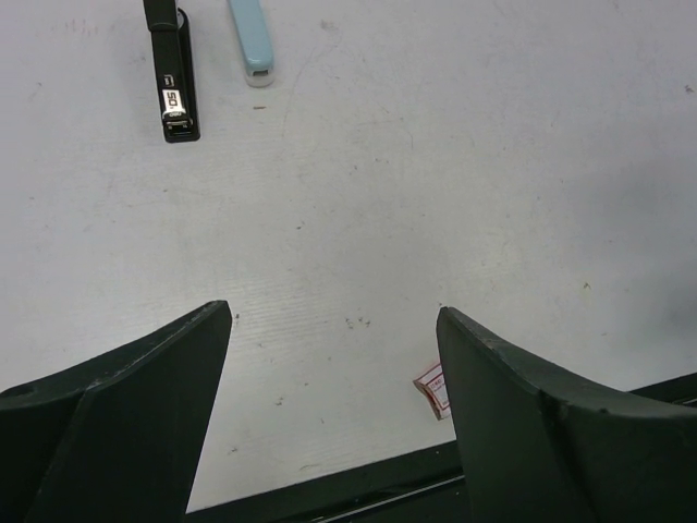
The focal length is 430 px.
Prompt: How far from the camera would you say the little box located at <433, 390> is?
Response: It's 14.4 inches away.

Prompt: What depth does the camera see the stapler located at <172, 82> at?
Response: It's 14.9 inches away.

Prompt: What depth does the camera see the surface at <362, 382> at?
Response: Approximately 14.5 inches.

Prompt: Estimate the camera's range to the surface at <482, 332>.
Response: Maybe 4.5 inches.

Prompt: How far does the surface at <174, 45> lie from the point of view of this shot?
Response: Estimated at 15.1 inches.

Prompt: what depth is the surface at <27, 318> at
Response: Maybe 13.4 inches.

Prompt: Give me the depth of the surface at <460, 282>.
Response: 16.0 inches, roughly.

Prompt: Please determine how far apart the stapler located at <172, 82> and the little box located at <433, 390> are.
Response: That's roughly 13.9 inches.

